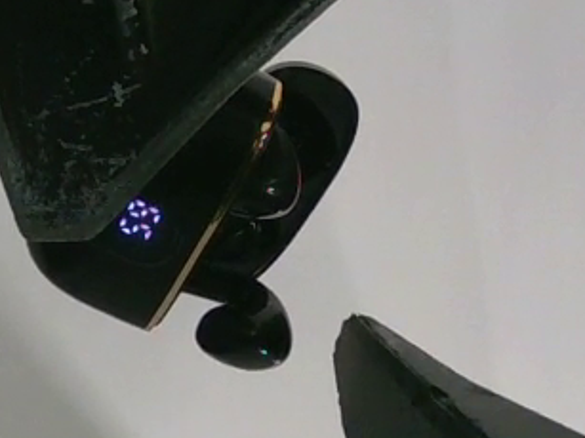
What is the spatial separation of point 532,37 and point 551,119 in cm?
7.1

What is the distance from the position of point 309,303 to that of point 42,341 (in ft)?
0.731

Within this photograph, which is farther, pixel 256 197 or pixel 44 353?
pixel 44 353

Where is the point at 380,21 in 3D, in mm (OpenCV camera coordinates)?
(67, -159, 683)

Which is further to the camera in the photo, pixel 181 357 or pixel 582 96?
pixel 582 96

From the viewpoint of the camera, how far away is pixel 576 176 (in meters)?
0.749

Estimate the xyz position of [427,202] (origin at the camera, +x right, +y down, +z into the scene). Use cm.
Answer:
(10.9, -1.3, 71.4)

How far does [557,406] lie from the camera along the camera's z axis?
0.773m

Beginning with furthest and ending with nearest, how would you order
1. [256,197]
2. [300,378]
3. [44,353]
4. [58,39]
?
1. [300,378]
2. [44,353]
3. [256,197]
4. [58,39]

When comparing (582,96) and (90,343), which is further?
(582,96)

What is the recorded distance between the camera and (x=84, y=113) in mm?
106

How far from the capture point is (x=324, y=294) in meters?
0.697

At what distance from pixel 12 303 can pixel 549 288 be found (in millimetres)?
461

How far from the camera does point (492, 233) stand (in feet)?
2.410

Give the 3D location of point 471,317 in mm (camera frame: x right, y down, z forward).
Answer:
(149, 85, 738)

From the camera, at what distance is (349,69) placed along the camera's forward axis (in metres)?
0.677

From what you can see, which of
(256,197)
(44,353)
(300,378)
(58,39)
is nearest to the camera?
(58,39)

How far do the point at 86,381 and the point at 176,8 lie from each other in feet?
1.984

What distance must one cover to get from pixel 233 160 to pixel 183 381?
22.95 inches

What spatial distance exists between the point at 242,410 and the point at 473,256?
23.6cm

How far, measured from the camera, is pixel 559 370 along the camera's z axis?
30.23 inches

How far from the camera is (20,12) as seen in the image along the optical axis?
0.324 ft

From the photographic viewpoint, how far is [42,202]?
0.370 feet
